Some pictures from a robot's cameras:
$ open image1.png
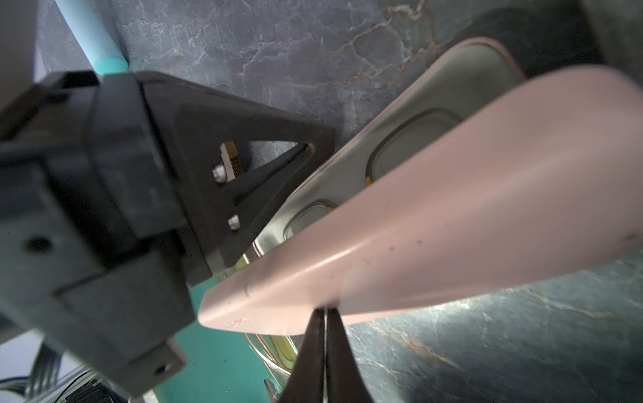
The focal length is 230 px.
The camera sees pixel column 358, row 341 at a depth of 15.6 centimeters.
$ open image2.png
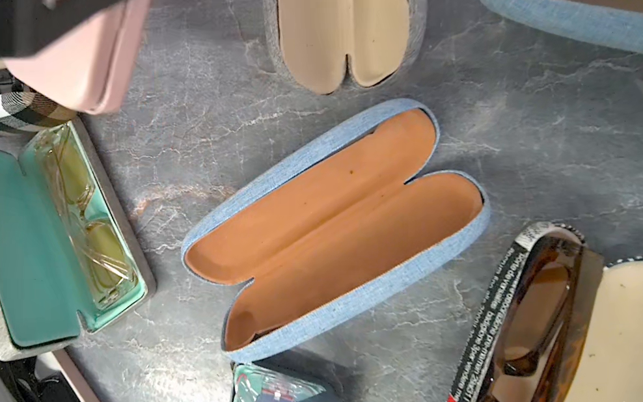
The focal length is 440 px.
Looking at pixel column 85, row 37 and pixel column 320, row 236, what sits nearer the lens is pixel column 85, row 37.
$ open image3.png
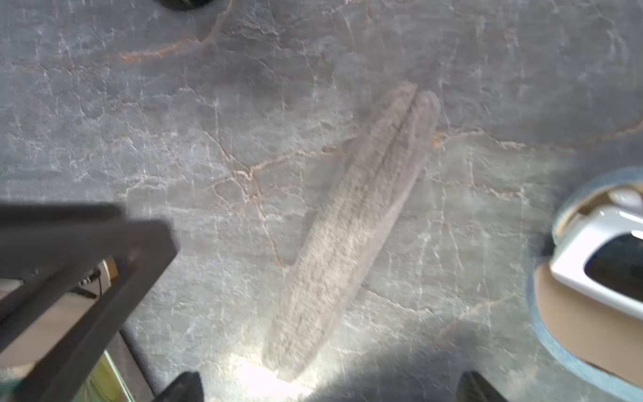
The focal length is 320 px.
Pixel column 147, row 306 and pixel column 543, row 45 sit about 31.0 centimeters from each other.
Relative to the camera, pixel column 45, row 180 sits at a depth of 26.3 centimeters.
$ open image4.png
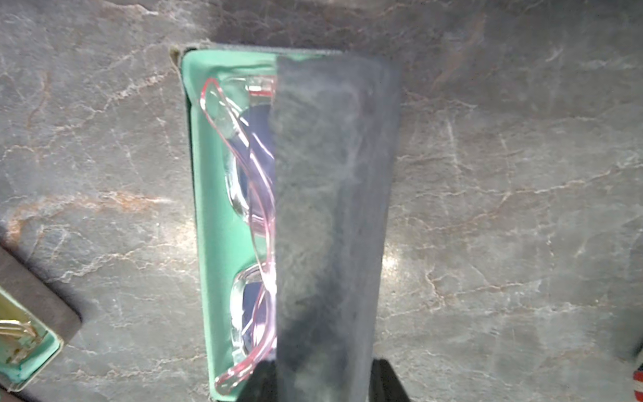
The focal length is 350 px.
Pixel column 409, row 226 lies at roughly 16.0 centimeters from the camera.
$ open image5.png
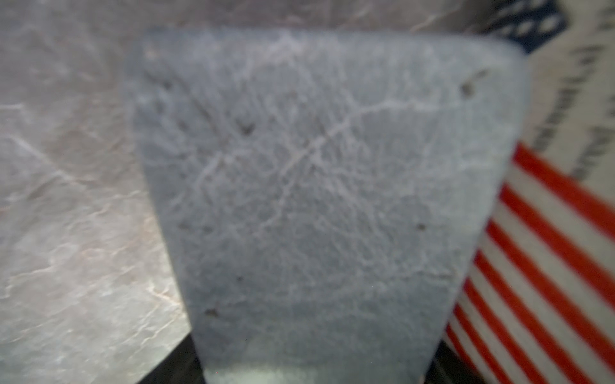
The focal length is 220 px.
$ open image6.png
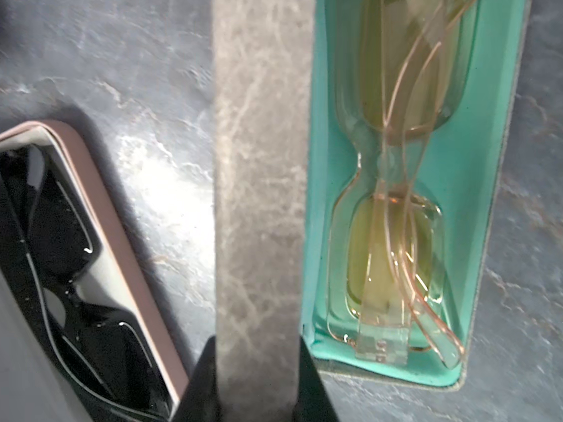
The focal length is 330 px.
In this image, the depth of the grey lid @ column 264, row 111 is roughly 5.3 centimeters.
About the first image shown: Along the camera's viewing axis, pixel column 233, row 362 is 18.0 centimeters out.
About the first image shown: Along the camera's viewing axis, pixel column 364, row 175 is 12.0 centimeters out.
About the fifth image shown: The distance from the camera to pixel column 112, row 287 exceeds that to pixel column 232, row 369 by 3.0 centimeters.
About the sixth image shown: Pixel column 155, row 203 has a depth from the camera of 15.0 centimeters.
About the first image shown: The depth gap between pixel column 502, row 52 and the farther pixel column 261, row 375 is 10.8 centimeters.
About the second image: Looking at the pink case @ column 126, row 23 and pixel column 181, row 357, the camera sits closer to the pink case @ column 126, row 23.
